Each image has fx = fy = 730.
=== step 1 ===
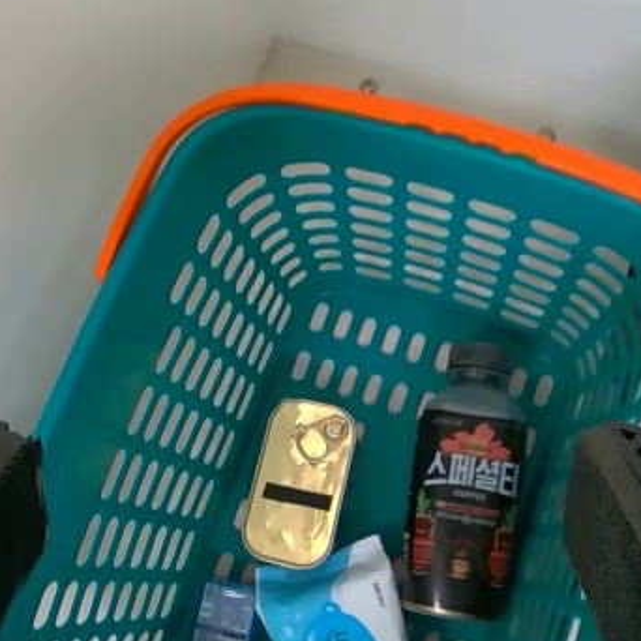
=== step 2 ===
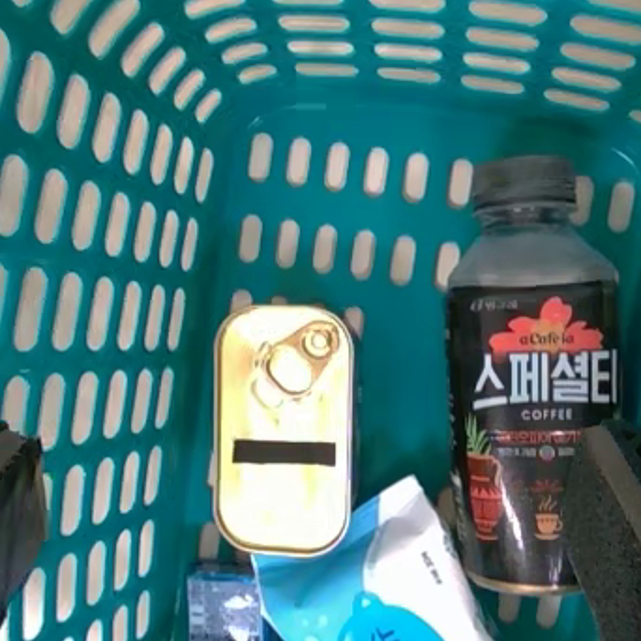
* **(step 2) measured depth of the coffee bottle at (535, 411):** 27 centimeters
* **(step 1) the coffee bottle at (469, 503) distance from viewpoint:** 42 centimeters
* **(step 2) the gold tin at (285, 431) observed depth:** 29 centimeters
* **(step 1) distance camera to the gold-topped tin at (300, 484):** 45 centimeters
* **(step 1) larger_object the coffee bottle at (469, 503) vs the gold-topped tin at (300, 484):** The coffee bottle
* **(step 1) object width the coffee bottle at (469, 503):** 6 centimeters
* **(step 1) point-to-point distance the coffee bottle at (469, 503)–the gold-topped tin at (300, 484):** 10 centimeters
